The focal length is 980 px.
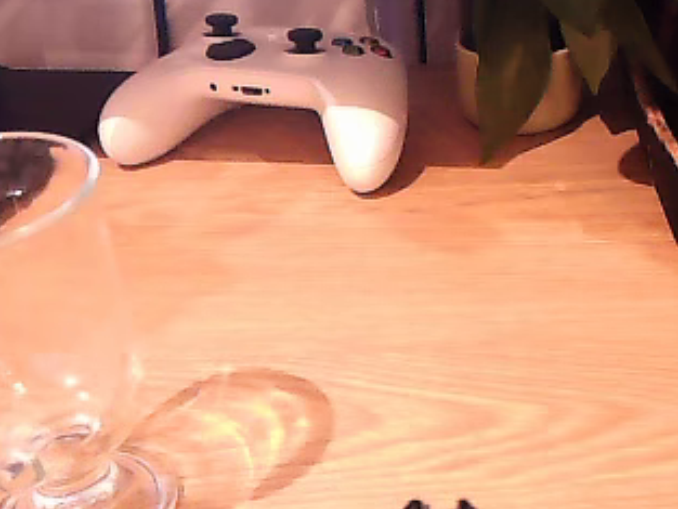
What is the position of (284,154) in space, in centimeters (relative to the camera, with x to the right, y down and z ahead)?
(-2.7, -5.1, 51.0)

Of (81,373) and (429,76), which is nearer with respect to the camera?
(81,373)

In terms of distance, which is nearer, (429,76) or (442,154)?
(442,154)

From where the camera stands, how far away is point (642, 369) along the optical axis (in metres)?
0.34

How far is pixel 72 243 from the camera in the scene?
0.24 meters

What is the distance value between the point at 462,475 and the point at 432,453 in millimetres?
14

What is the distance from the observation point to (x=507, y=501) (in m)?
0.29

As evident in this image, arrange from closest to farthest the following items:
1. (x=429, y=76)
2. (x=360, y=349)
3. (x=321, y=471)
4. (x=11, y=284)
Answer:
1. (x=11, y=284)
2. (x=321, y=471)
3. (x=360, y=349)
4. (x=429, y=76)

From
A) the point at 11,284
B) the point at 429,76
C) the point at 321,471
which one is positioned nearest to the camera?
the point at 11,284

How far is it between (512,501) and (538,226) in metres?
0.16

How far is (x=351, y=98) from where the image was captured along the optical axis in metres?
0.46

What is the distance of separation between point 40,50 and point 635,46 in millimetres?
375

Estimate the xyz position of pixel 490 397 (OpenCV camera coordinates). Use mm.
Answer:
(52, 49, 334)

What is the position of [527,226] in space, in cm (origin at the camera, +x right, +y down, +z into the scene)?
(8.2, -1.3, 42.8)

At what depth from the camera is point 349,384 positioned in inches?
13.72

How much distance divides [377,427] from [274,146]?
9.05 inches

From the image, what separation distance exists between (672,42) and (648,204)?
0.07 meters

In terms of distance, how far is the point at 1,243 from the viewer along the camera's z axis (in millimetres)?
223

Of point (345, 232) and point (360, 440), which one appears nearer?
point (360, 440)

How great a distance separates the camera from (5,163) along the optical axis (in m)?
0.26

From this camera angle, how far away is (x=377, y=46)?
20.01 inches

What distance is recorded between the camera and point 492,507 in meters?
0.29

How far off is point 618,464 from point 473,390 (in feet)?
0.19
